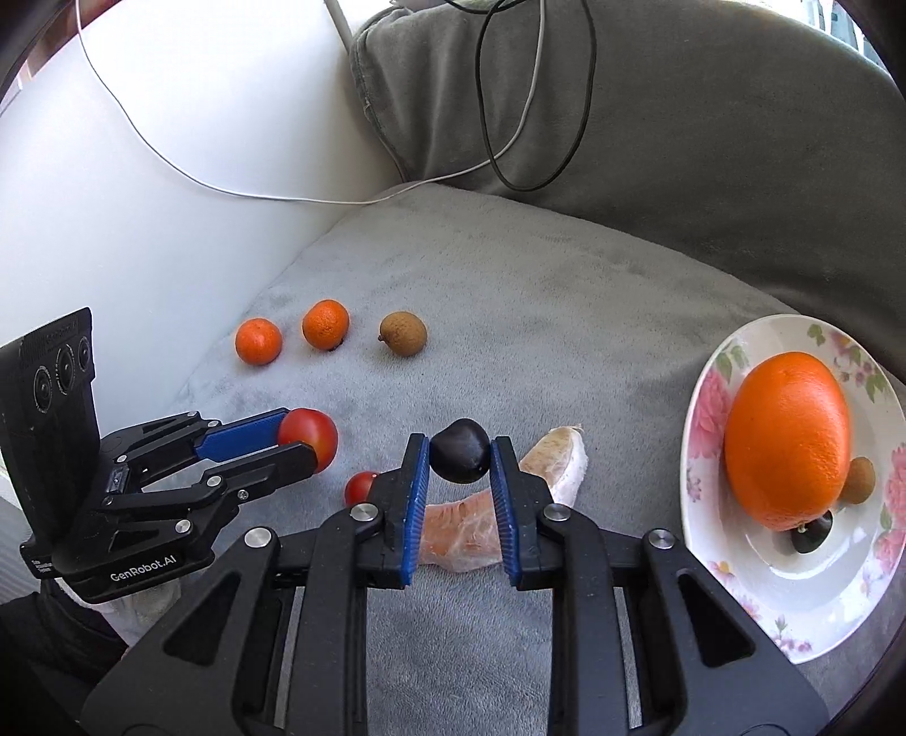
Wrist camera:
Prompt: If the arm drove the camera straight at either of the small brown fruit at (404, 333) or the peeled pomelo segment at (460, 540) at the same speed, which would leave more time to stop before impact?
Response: the small brown fruit

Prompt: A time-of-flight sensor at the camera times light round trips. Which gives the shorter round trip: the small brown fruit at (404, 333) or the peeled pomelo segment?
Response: the peeled pomelo segment

